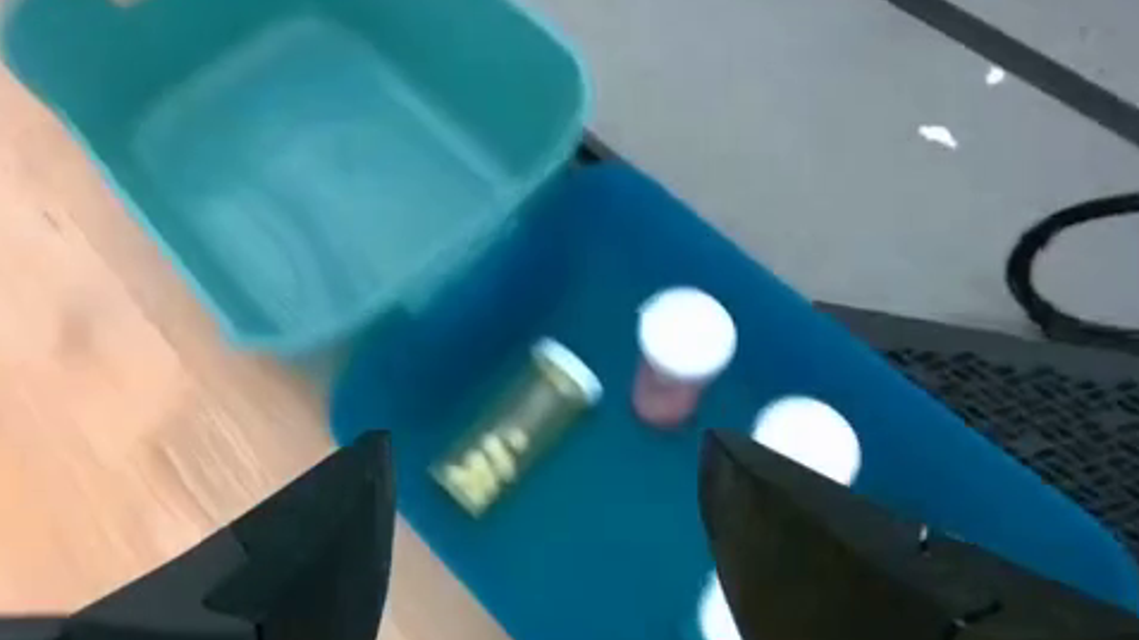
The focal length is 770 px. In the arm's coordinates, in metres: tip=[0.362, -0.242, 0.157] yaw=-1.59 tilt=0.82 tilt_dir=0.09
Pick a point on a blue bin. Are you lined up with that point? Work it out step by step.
Blue bin: at (581, 562)
Where the gripper would land if lowered vertically: (557, 598)
Gap right in the image ~ 0.009 m
Gap up in the image ~ 0.011 m
Image right, in the arm's axes = (cos(yaw), sin(yaw)) = (cos(-1.59), sin(-1.59)) = (-0.019, -1.000)
Image up, in the arm's axes = (-sin(yaw), cos(yaw)) = (1.000, -0.019)
Move = gap right * image right + gap up * image up = 0.009 * (-0.019, -1.000) + 0.011 * (1.000, -0.019) = (0.011, -0.009) m
Goal = tip + move = (0.362, -0.242) + (0.011, -0.009) = (0.373, -0.251) m
Distance to move = sqrt(0.011**2 + (-0.009)**2) = 0.014 m
Lined up (within 0.02 m)? 0.014 < 0.02, so yes
